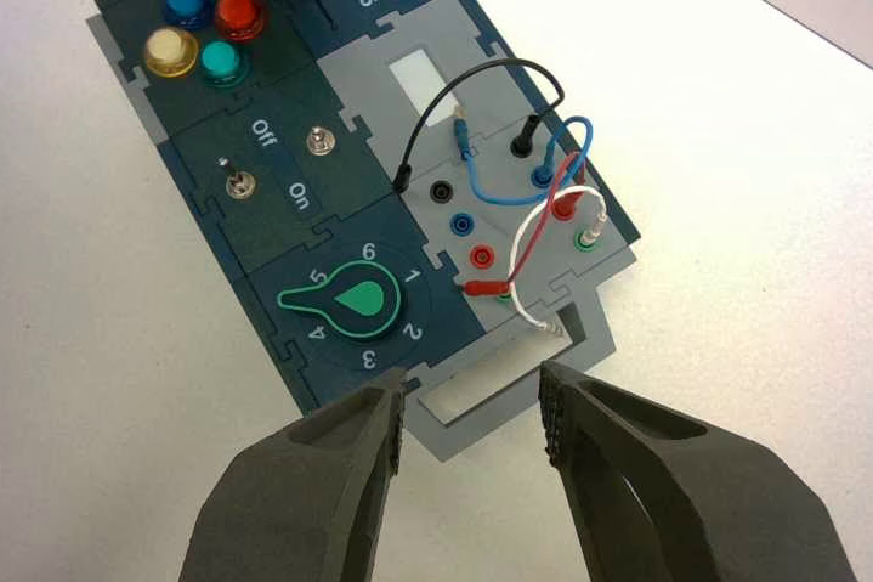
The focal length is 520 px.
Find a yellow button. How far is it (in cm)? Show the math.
Pixel: (170, 47)
Edge pixels: (145, 52), (198, 52)
Span in the image = 198 - 145 = 53 px
Real span ≈ 3.0 cm
Depth = focal length * real span / span in the image = 520 * 3.0 / 53 = 29.4 cm
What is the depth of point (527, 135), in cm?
29.4
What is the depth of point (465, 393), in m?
0.366
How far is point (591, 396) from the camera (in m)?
0.110
